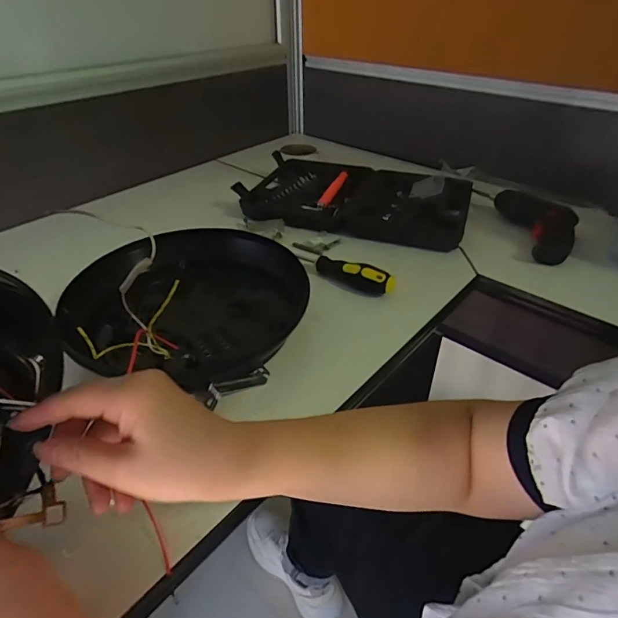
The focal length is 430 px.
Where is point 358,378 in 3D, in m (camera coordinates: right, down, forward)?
(0.053, 0.075, 0.464)

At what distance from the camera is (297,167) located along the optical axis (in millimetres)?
781

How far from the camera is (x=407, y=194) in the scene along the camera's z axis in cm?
70.1

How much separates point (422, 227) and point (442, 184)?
0.455 feet

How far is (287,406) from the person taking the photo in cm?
46.1

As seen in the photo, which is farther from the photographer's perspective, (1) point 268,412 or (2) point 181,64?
(2) point 181,64

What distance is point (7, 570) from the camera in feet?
0.69

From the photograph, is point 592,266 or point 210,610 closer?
point 592,266

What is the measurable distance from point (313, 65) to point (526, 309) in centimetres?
65.7

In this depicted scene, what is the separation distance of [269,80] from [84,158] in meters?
0.41

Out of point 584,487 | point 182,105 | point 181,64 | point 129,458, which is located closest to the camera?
point 129,458

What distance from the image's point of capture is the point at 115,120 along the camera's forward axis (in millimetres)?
846

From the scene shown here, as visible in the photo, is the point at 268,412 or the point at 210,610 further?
the point at 210,610

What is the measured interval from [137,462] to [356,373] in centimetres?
28.0

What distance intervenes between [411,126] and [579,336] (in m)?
0.58

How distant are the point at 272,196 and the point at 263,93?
0.36m

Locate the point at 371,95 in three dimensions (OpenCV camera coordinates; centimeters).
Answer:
(12.7, -43.4, 87.5)

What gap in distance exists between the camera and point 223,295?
51.1 centimetres

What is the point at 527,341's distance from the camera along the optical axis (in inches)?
22.03

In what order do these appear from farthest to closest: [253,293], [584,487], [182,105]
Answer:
[182,105], [253,293], [584,487]

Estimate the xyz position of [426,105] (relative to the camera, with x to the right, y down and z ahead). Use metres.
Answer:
(0.221, -0.382, 0.806)

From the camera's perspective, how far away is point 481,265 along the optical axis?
0.56m

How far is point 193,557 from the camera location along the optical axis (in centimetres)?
29.3
